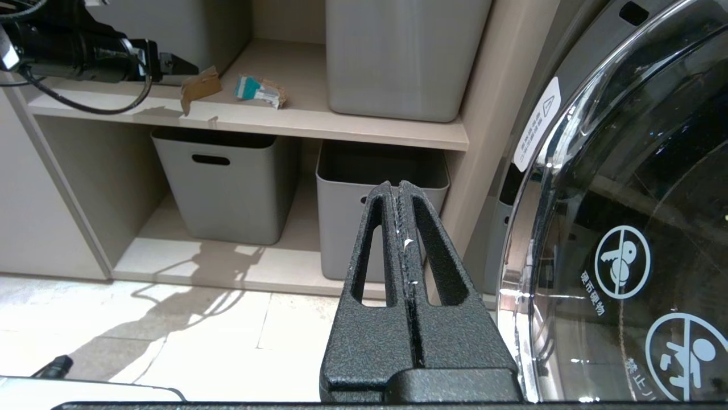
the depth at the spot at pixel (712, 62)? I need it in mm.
about 222 millimeters
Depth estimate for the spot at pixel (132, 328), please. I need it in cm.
about 80.0 centimeters
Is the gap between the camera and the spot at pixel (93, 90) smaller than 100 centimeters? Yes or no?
yes
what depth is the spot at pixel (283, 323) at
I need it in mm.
about 845 millimeters
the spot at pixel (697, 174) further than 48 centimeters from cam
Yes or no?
no
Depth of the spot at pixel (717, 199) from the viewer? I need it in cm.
about 20.9 centimeters
